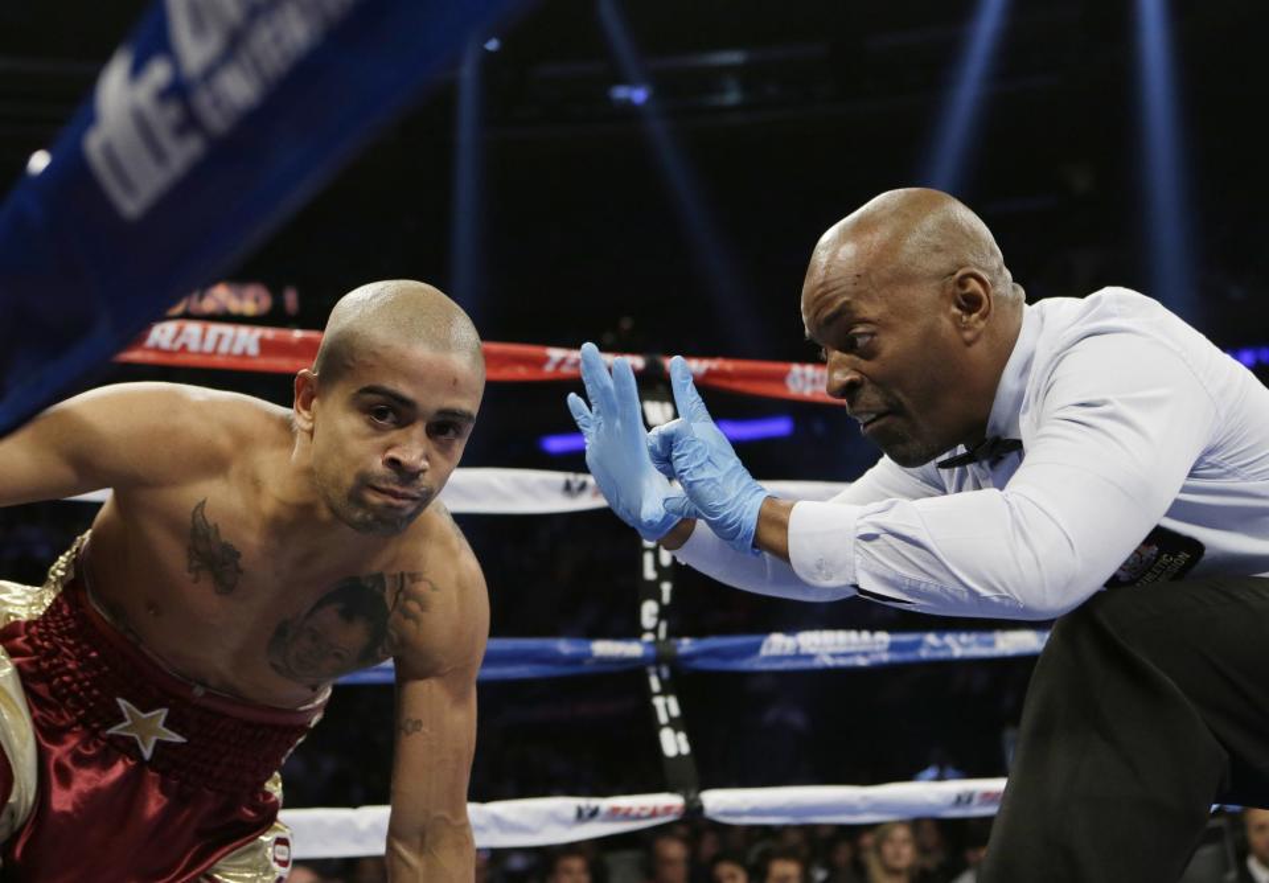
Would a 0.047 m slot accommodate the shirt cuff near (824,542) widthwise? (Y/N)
N.
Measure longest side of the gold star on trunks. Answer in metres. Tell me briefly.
Estimated 0.07 m.
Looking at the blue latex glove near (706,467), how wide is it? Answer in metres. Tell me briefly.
Looks like 0.08 m.
